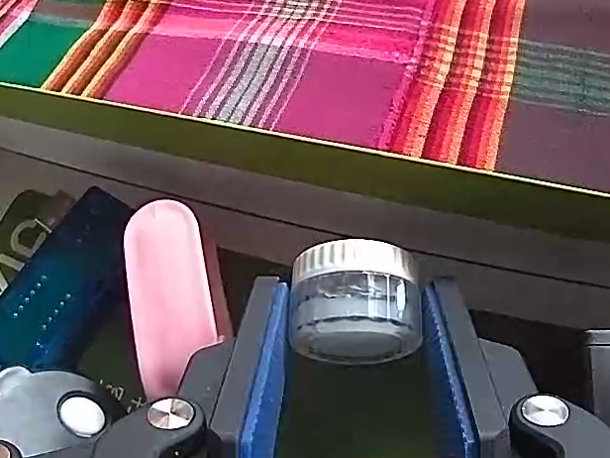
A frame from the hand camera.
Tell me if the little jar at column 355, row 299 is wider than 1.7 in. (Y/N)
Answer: N
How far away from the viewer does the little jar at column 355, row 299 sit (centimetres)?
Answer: about 11.2 cm
